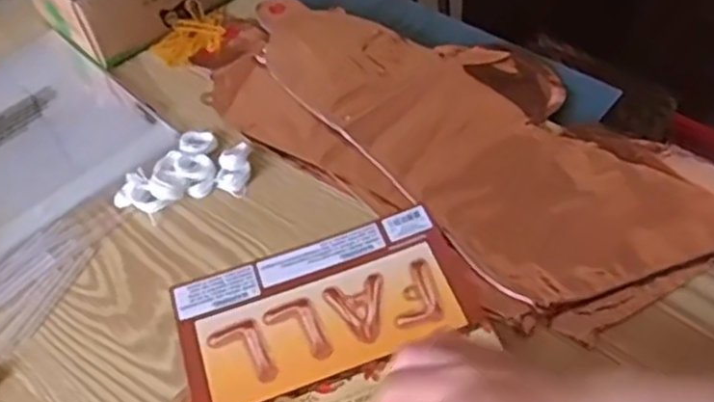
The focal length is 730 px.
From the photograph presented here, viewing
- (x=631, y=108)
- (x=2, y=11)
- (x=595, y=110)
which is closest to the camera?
(x=595, y=110)

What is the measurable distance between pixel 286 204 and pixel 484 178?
151 millimetres

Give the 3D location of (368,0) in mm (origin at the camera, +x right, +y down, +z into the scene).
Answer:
(11, -192, 710)

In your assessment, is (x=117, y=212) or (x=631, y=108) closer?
(x=117, y=212)

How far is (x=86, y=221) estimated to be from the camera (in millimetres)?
559

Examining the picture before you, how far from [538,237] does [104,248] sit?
314mm

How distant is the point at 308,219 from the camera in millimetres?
547

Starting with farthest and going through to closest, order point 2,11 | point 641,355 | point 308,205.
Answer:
point 2,11 → point 308,205 → point 641,355

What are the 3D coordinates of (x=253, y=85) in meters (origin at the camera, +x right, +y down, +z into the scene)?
(-0.088, -0.099, 0.634)

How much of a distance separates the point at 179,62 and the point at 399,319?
338 millimetres

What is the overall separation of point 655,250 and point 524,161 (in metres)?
0.118

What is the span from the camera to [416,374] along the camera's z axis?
372 mm

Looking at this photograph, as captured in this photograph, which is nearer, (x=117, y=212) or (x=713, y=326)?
(x=713, y=326)

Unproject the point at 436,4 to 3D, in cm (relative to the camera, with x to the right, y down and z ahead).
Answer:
(15.1, -37.5, 140.8)

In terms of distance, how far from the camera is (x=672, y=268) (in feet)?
1.614

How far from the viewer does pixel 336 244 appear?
20.79 inches

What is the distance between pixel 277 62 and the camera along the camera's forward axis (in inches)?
25.48

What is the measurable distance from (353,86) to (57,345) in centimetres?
30.5

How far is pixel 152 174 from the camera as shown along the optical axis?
57.2cm

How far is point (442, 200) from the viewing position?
1.770 feet

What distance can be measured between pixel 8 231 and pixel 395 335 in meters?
0.302

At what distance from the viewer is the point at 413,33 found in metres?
0.681
